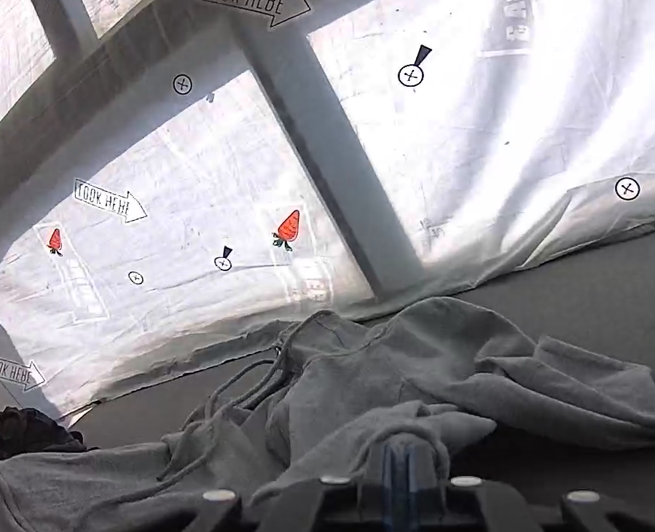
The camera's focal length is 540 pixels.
Estimate how far from the lens the spot at pixel <381, 137> is. (in centimetres) A rough figure will do. Leave out the unit.
63
Of the two, the spot at pixel <409, 244> and the spot at pixel <462, 5>, which is closest to the camera?
spot at pixel <462, 5>
Roughly how far is the spot at pixel <578, 477> from the spot at pixel <627, 337> in the actual scene? (in centimetres) A rough figure will do. Leave out the unit.
17
120 cm — is the spot at pixel <448, 6> closer than that to the camera?
yes
distance from camera to the spot at pixel <578, 477>? (in centimetres) A rough figure will do. Leave out the unit.
29
From the camera, how far is the spot at pixel <627, 337>? (in centimetres) A rough figure will do. Leave out the unit.
41
Give an estimate of the distance between the spot at pixel <462, 5> and the spot at pixel <409, 244>. (in centimetres) A rough figure will do. Leave out the unit.
30
